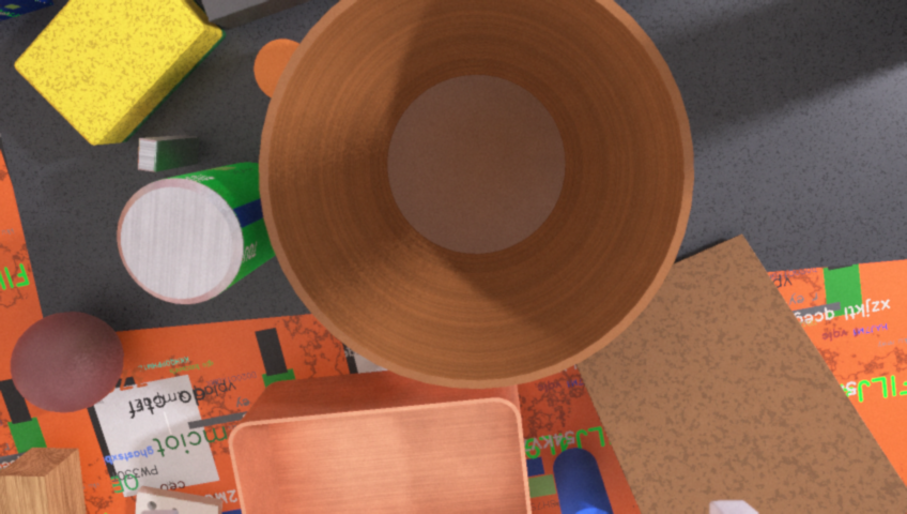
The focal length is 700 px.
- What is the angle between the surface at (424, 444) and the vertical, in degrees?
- 90 degrees
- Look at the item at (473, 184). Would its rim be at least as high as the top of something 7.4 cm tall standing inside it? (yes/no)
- yes
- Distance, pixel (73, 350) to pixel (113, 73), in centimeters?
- 17.5 cm
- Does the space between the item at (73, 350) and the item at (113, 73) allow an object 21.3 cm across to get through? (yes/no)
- no
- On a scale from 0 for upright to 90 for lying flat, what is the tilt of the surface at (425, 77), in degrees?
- 25 degrees
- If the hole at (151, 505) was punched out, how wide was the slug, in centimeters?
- 0.7 cm
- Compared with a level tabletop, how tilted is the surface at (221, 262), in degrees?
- 0 degrees
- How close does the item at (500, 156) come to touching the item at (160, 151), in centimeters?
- 9.0 cm
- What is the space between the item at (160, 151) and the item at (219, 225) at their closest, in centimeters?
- 1.5 cm
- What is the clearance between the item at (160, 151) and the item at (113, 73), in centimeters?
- 2.3 cm
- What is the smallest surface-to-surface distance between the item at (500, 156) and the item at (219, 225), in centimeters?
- 1.3 cm
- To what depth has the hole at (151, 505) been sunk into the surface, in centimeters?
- 0.7 cm
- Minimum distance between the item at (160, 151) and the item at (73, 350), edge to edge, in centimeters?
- 11.7 cm
